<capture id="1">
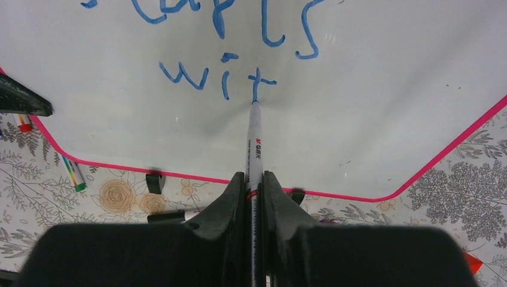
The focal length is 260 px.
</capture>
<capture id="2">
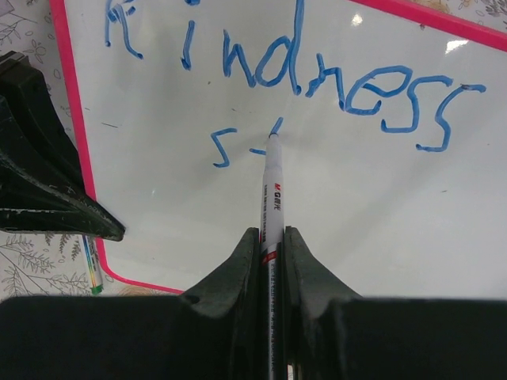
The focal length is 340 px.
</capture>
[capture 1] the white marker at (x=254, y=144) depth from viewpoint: 14.9cm.
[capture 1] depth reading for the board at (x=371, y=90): 17.1cm.
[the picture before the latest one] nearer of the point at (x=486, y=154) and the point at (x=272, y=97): The point at (x=272, y=97).
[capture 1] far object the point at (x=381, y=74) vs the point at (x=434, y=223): The point at (x=434, y=223).
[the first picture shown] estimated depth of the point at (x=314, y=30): 14.3cm.
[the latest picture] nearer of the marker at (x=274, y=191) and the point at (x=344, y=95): The marker at (x=274, y=191).
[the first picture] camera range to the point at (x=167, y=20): 14.4cm.
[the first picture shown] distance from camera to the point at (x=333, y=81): 16.9cm.
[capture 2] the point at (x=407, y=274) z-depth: 25.3cm.
